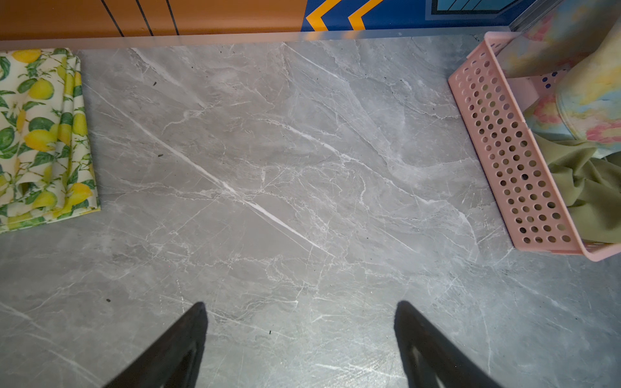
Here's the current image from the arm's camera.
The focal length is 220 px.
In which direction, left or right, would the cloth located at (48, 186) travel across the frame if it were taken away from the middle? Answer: left
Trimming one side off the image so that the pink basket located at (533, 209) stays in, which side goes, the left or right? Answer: left
